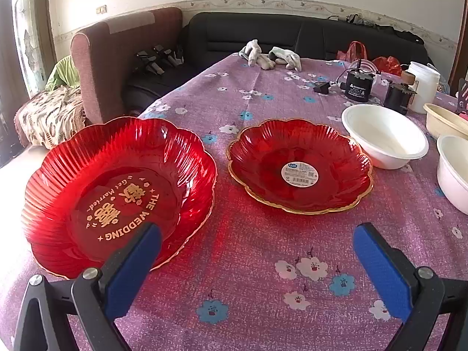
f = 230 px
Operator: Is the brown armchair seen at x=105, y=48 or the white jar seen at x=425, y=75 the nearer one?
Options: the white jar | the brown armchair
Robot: the white jar
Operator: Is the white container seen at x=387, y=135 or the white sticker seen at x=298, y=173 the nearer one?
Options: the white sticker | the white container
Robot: the white sticker
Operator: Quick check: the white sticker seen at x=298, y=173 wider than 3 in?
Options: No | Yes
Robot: No
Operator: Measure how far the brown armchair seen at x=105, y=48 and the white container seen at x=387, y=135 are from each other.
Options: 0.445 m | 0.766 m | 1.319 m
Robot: 1.319 m
